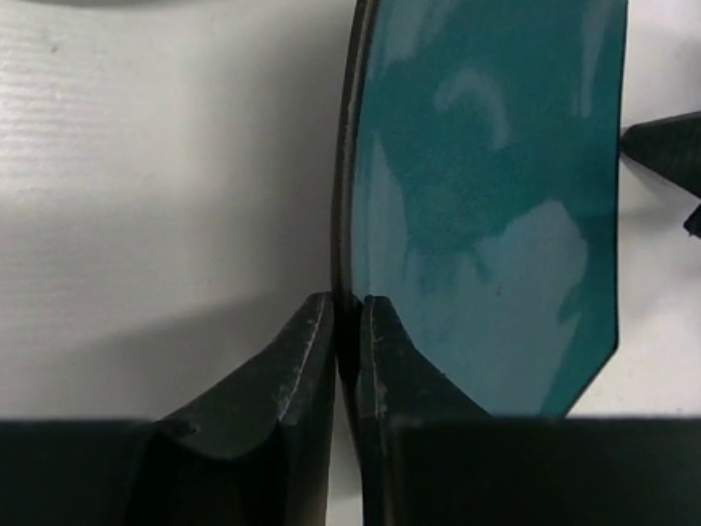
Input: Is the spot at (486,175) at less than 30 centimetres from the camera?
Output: yes
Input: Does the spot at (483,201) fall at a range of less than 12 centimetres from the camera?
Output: no
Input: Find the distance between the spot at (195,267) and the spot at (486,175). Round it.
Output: roughly 8 centimetres
